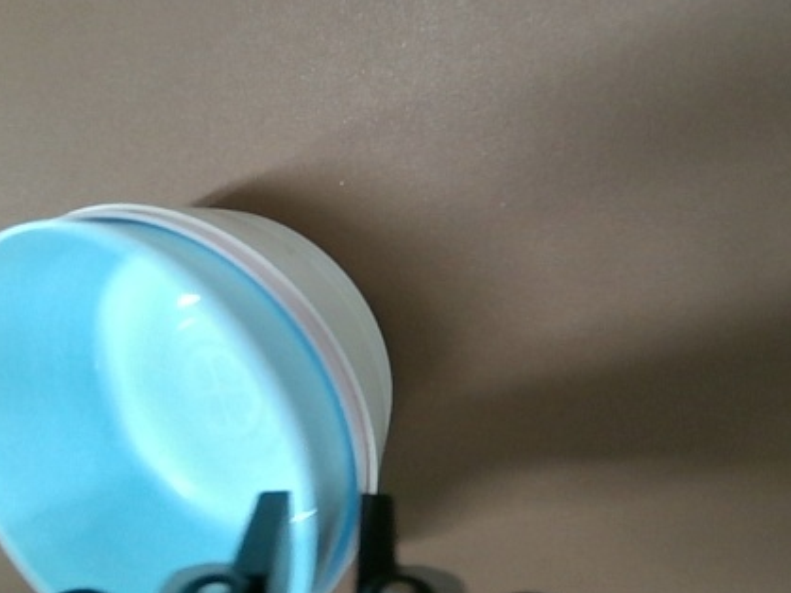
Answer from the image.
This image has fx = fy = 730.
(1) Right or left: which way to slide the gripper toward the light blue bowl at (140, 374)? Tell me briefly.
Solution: The answer is left.
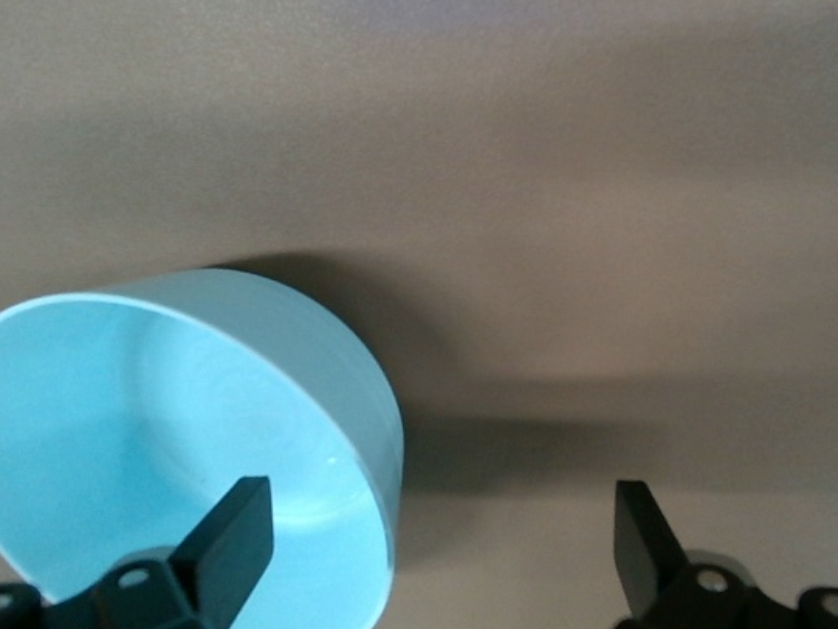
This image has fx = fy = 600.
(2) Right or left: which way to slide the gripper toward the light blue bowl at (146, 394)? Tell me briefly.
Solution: The answer is left.
